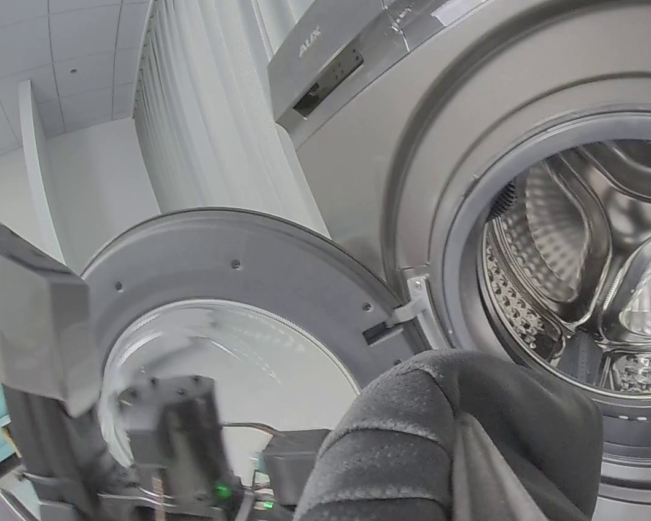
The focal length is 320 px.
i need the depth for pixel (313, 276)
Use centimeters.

It's 31.0 cm away.

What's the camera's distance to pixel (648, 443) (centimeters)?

That's 17.3 cm.

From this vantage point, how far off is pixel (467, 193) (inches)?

About 9.1 in from the camera.

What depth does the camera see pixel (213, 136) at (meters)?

I'd estimate 1.895 m.

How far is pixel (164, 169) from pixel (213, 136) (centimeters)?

Just about 160.7 cm.

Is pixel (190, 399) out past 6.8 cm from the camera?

yes

